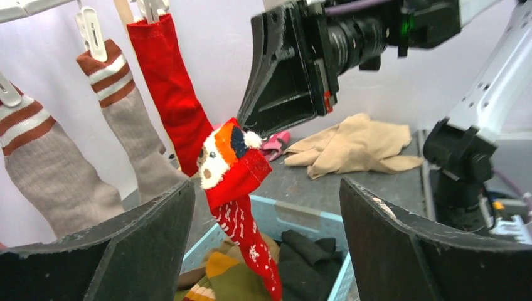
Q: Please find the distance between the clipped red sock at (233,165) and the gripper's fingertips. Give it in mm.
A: 49
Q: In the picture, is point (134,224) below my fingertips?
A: yes
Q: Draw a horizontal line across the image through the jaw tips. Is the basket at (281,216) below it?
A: yes
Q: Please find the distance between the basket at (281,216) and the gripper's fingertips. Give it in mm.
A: 315
